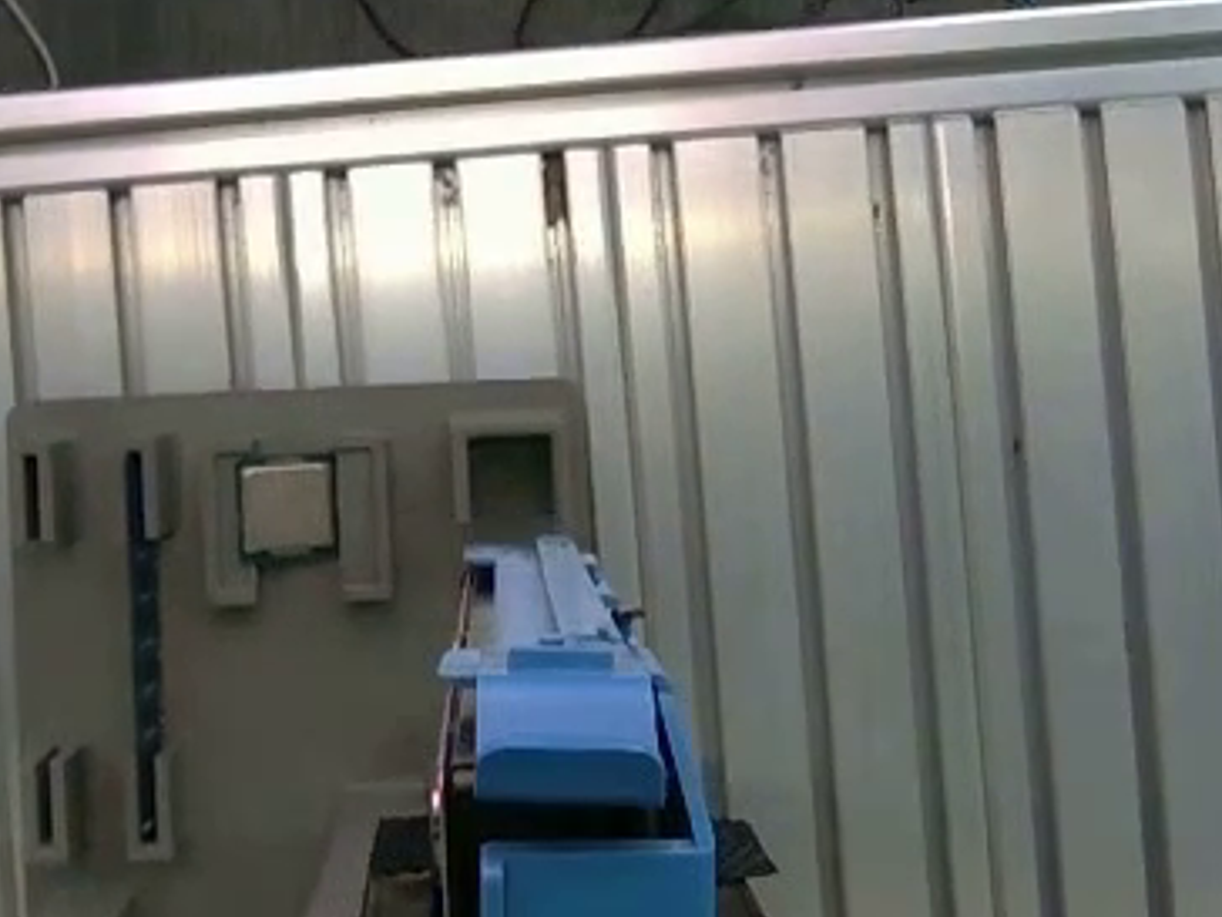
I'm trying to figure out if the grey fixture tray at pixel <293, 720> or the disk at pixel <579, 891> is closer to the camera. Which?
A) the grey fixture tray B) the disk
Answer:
B
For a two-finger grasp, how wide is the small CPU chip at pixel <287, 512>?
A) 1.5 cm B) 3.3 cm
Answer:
B
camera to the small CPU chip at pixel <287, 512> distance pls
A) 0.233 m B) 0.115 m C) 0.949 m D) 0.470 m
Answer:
D
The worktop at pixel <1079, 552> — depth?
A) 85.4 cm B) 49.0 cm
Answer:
B
